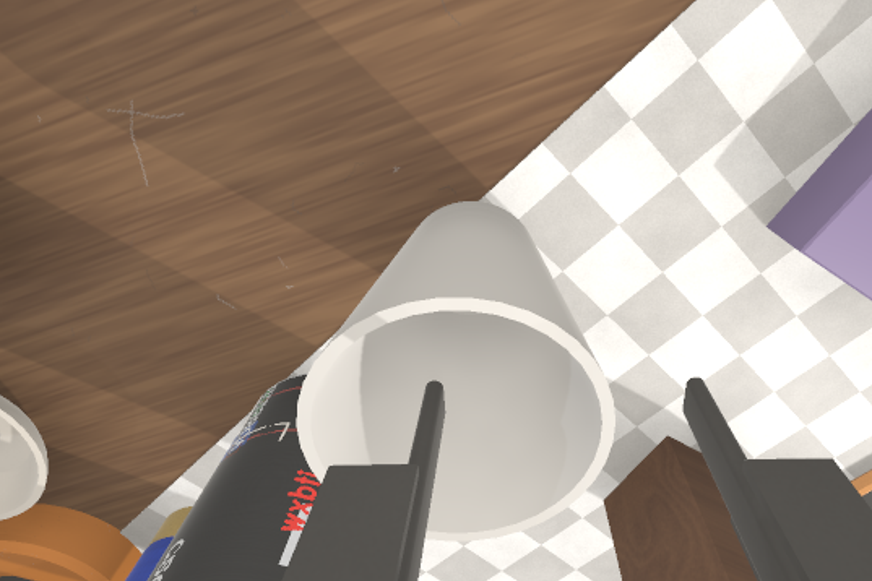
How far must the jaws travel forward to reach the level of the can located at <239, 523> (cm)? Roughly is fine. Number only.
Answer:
2
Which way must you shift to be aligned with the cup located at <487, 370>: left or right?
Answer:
left
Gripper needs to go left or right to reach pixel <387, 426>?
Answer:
left
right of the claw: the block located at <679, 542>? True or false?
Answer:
True.
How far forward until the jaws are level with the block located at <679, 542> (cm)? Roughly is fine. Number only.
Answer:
5
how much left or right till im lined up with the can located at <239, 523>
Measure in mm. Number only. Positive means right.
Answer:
-88
